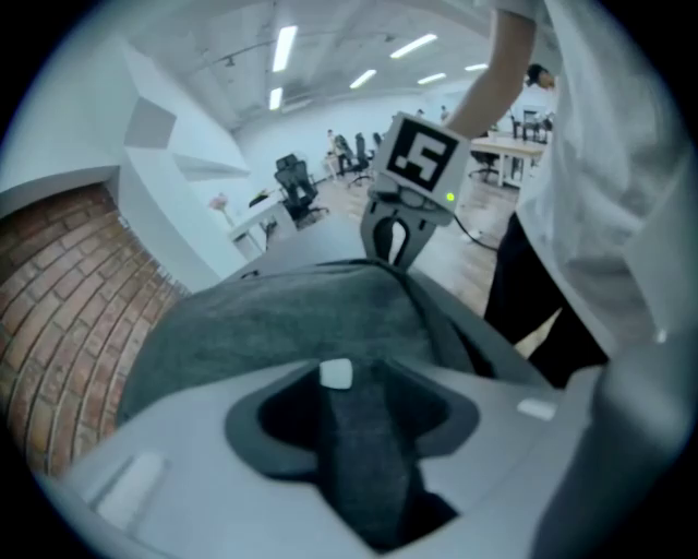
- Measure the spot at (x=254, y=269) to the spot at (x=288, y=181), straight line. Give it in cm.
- Roughly 231.4 cm
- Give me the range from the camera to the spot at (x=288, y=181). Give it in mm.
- Roughly 2139 mm
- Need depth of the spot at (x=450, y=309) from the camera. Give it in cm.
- Roughly 18.9 cm
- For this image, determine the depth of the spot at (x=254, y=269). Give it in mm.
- Roughly 450 mm
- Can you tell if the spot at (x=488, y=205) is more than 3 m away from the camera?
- No
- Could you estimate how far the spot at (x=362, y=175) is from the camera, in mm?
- Roughly 3706 mm
